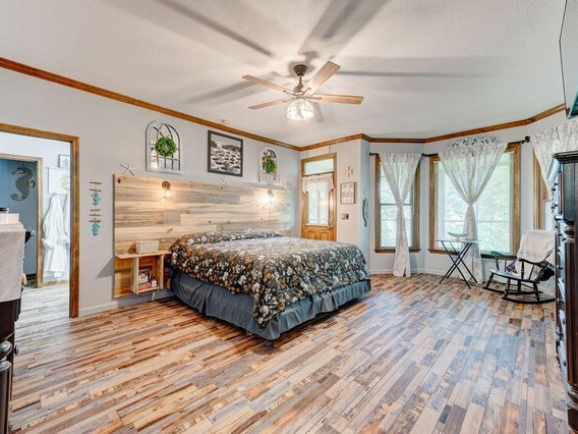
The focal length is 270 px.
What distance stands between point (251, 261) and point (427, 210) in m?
3.99

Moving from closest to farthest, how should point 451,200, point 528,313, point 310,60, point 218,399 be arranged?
point 218,399, point 310,60, point 528,313, point 451,200

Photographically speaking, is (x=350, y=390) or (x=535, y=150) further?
(x=535, y=150)

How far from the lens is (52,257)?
14.5ft

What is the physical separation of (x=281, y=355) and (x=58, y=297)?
344 centimetres

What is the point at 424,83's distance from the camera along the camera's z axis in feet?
10.0

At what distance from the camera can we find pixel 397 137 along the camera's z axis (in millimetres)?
5242

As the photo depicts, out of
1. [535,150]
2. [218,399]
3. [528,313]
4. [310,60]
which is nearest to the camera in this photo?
[218,399]

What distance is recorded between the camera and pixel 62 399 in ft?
5.78

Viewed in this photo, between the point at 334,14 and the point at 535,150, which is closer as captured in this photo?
the point at 334,14

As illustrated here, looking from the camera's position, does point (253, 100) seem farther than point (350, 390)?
Yes

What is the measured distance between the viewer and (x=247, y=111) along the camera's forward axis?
3905mm

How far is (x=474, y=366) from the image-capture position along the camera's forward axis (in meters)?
2.17

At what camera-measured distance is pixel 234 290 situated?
2764mm

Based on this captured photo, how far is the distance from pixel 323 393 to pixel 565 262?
1.60 metres

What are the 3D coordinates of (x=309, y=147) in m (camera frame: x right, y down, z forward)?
(0.45, -1.49, 5.83)

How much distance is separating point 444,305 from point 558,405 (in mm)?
1817

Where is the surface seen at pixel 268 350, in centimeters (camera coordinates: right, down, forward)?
(-18, 118, 241)

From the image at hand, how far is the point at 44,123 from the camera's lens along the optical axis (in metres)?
2.91

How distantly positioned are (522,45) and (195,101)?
3.45m

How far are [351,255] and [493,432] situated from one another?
89.4 inches

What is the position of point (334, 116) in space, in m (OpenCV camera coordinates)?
(0.68, -1.50, 4.09)

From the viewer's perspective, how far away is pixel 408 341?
2.57 m
